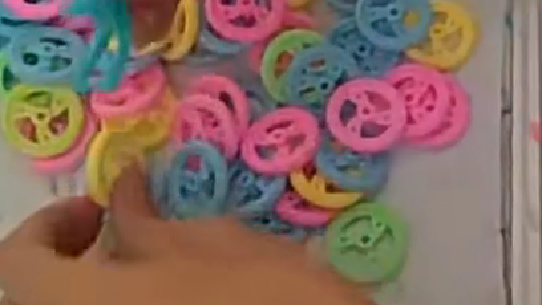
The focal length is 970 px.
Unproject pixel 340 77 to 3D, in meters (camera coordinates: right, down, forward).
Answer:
(0.027, -0.028, 0.366)

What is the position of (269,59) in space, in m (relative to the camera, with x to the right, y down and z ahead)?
(-0.001, -0.036, 0.368)

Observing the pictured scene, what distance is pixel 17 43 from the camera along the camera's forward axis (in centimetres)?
38.3

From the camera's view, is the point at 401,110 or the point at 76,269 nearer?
the point at 76,269

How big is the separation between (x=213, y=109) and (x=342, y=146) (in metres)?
0.050

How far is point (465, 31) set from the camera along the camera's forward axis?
0.378m

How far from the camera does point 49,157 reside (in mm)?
374

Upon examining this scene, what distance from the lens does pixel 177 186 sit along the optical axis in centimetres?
36.7

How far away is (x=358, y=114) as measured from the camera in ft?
1.173

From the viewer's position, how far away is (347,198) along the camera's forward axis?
351 millimetres

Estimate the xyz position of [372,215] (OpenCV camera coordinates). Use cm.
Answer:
(3.7, 2.3, 35.5)

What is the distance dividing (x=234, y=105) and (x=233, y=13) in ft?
0.115

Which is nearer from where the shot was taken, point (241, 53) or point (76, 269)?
point (76, 269)

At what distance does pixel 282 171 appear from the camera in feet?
1.147

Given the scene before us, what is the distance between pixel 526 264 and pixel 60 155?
181mm

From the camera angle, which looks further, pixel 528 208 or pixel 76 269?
pixel 528 208

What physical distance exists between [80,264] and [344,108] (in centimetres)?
11.6

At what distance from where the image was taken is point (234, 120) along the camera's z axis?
0.364 m

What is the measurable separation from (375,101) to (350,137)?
0.058 feet

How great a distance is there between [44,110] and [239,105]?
2.89 inches

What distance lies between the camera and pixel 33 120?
37.4 centimetres
